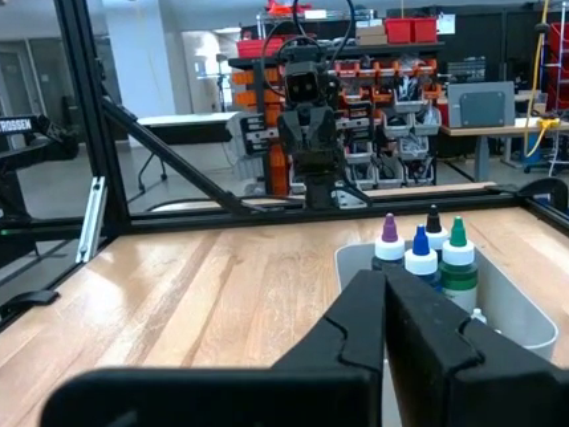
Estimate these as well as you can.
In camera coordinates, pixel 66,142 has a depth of 77 centimeters.
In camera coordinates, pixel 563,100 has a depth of 333 centimeters.
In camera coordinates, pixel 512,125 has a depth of 213 centimeters.
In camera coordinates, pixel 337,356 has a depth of 6 centimeters.
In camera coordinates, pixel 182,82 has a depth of 487 centimeters.
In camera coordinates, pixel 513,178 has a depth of 321 centimeters.
